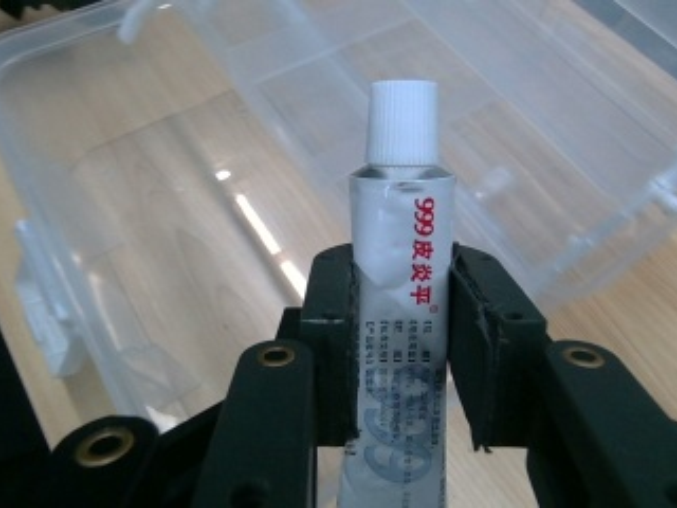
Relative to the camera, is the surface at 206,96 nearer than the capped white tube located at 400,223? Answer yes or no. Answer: no
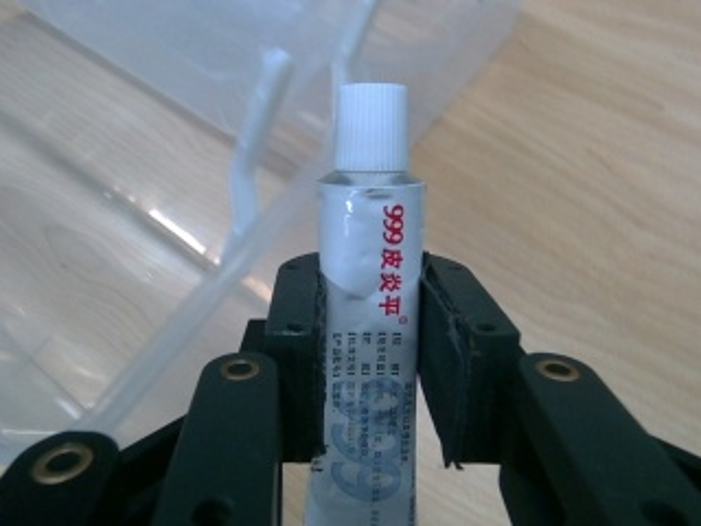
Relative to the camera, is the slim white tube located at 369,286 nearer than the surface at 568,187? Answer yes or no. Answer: yes
